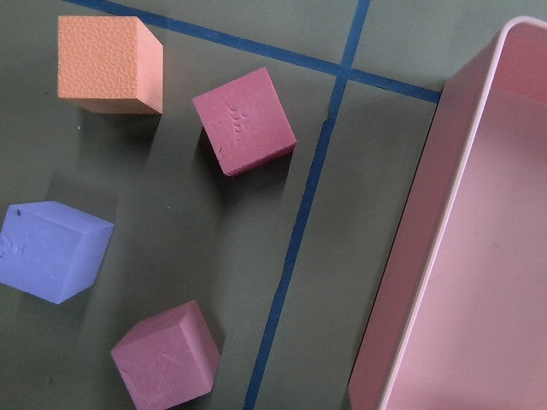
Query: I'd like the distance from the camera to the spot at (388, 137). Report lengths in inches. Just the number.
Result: 13.8
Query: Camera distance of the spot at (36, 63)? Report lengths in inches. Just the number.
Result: 13.8
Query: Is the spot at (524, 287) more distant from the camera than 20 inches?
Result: Nope
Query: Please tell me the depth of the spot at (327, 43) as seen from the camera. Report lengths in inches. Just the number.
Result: 13.7
